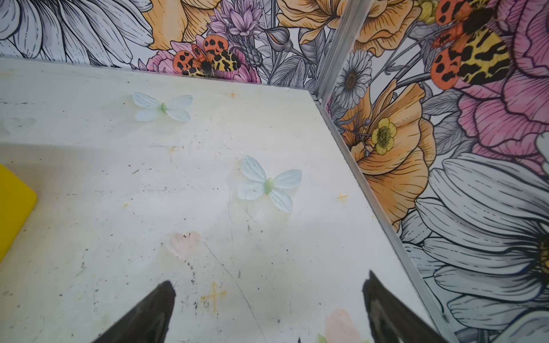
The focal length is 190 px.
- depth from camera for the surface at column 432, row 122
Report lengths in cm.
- roughly 27.3 cm
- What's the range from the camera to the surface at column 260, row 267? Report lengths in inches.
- roughly 8.6 in
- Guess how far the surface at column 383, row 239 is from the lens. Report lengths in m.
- roughly 0.279 m
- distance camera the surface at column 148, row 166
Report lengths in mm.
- roughly 262 mm
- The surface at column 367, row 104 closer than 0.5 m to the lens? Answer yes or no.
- yes
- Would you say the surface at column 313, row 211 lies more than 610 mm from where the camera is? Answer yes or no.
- no
